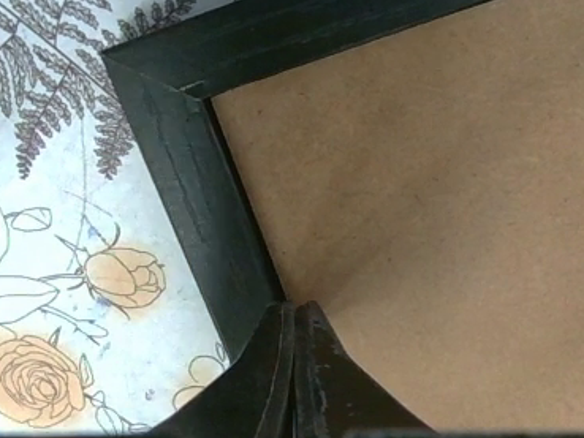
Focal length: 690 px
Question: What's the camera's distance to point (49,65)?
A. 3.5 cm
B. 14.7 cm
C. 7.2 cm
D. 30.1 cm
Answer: B

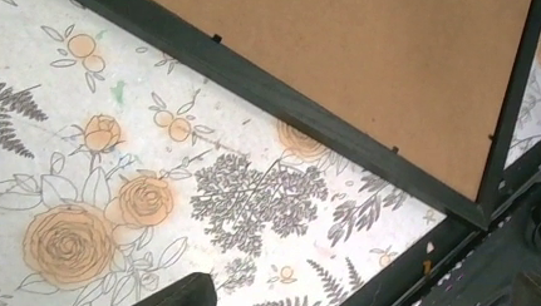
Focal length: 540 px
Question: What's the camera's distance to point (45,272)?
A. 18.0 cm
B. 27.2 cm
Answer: B

